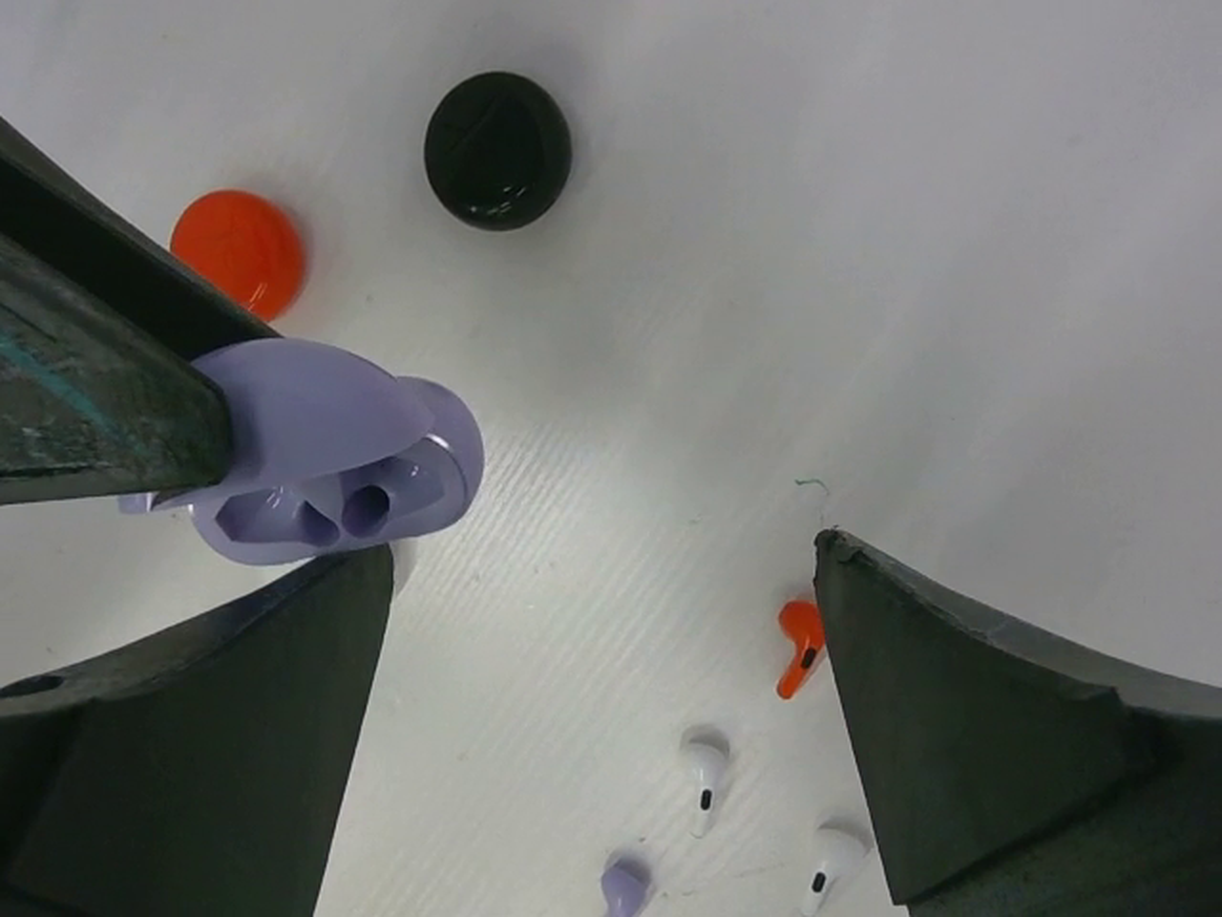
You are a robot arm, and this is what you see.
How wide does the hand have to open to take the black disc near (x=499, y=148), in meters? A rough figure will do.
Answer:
About 0.05 meters.
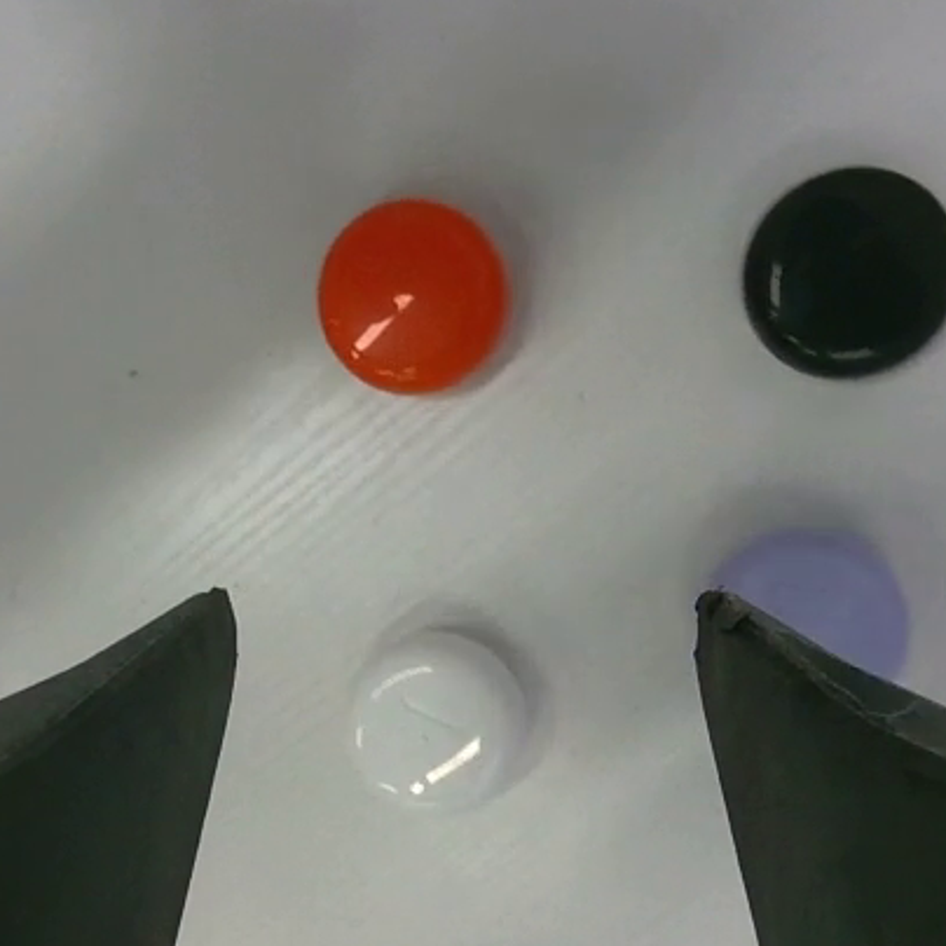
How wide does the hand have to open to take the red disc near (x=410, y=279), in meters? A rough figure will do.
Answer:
About 0.05 meters.
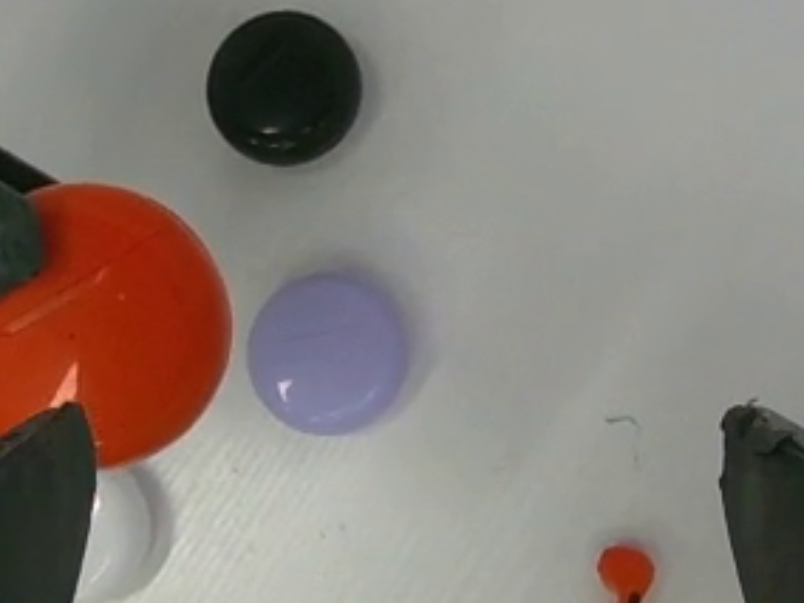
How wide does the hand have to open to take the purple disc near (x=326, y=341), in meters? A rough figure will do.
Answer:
About 0.05 meters.
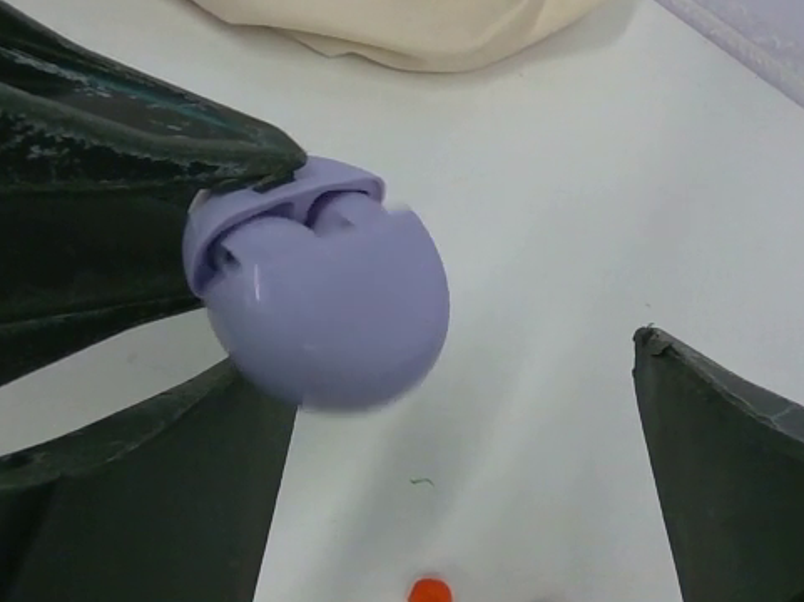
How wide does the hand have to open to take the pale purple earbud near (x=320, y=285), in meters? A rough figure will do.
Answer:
About 0.04 meters.
